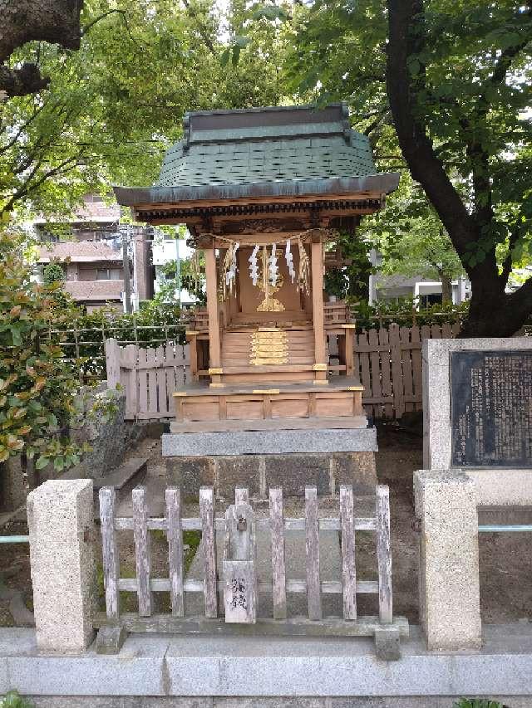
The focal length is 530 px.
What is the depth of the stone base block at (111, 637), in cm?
336.9
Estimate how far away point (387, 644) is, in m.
3.254
